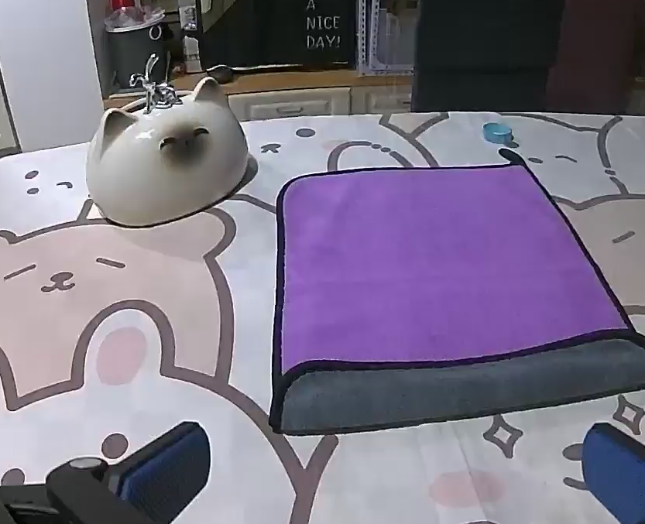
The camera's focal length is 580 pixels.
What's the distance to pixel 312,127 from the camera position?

Approx. 73.6cm

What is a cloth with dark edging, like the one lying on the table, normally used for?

Wiping and drying

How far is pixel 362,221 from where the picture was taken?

Approx. 56.4cm

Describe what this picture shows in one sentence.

A purple and grey cloth with dark edging, partly folded over, lies on a cartoon-bear tablecloth beside a white cat-head-shaped ceramic object, with gripper jaws at the bottom edge.

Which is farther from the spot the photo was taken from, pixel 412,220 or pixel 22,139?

Pixel 22,139

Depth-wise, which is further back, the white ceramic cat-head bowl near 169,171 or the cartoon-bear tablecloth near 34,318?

The white ceramic cat-head bowl

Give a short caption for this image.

Cat-shaped ceramic and folded cloth on table

